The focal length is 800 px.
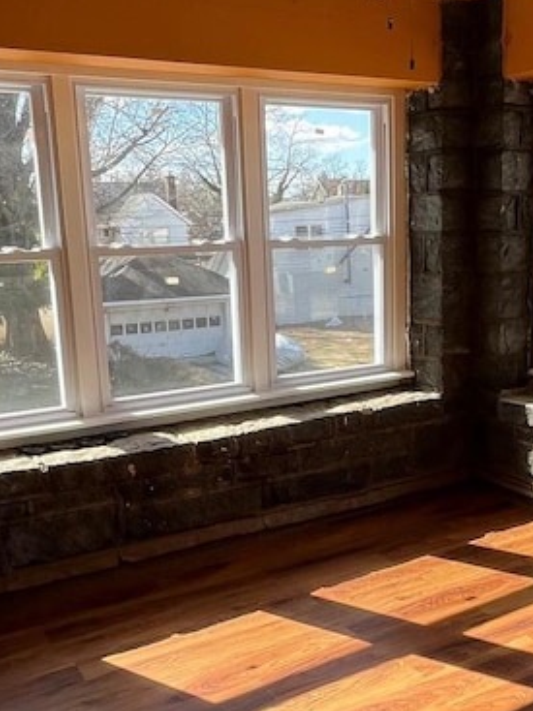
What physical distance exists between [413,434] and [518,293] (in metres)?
0.95

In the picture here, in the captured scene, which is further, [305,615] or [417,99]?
[417,99]

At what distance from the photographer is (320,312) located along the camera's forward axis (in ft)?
14.0

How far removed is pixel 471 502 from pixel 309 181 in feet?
6.23

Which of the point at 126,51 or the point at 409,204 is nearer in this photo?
the point at 126,51

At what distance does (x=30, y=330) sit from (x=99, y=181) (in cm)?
73

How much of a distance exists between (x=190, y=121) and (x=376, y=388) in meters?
1.68

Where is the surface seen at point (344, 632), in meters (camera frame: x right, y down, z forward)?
(0.30, 1.05, 2.95)

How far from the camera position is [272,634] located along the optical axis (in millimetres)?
2969

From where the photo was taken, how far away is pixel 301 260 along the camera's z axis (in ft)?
13.6

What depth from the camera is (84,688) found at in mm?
2704

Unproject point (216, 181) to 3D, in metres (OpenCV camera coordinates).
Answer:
(-0.23, -0.83, 3.91)

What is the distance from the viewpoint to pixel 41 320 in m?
3.61

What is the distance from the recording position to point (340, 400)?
13.8ft

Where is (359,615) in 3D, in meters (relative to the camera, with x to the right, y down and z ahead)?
(0.37, 1.03, 3.07)

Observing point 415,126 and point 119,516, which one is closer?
point 119,516

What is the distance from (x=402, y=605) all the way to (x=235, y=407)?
1324 mm

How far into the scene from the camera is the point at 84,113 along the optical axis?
11.7 feet

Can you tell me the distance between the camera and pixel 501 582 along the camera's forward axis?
3.26 meters

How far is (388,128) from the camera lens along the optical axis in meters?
4.26

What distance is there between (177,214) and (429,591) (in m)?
2.06
